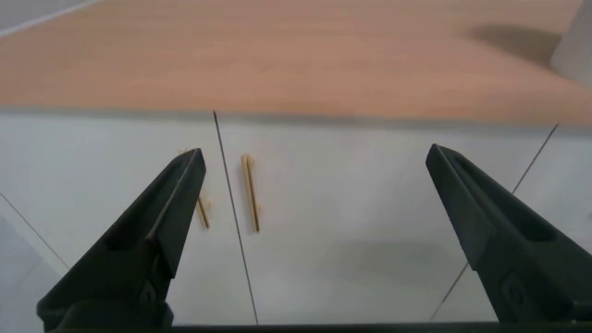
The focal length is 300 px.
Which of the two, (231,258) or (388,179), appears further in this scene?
(231,258)

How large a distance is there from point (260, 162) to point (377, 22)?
0.412 m

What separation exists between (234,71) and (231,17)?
32.3 centimetres

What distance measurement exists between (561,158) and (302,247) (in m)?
0.396

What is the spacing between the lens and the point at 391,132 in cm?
36.0

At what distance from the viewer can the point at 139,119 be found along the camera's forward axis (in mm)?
373

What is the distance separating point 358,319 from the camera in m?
0.743

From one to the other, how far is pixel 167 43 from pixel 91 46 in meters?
0.119

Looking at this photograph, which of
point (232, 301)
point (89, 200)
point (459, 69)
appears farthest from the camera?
point (232, 301)

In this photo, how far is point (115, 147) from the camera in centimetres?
40.9

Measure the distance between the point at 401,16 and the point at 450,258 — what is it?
1.692 feet

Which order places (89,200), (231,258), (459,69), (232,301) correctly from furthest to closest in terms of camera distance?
1. (232,301)
2. (231,258)
3. (89,200)
4. (459,69)

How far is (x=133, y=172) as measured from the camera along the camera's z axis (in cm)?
44.2

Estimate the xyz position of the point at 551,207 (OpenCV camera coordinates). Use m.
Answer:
(0.376, 0.053, 0.438)

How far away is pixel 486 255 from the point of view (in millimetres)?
93

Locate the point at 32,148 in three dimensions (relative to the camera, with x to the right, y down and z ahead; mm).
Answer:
(-378, -34, 423)

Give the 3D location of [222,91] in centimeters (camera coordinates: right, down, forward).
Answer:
(-8.4, -9.1, 33.8)

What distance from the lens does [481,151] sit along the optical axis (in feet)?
1.217

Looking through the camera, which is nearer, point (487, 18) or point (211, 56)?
point (211, 56)

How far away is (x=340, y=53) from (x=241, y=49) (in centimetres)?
14.9

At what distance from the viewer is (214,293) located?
2.319ft

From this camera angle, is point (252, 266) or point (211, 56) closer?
point (211, 56)

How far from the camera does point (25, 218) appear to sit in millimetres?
549
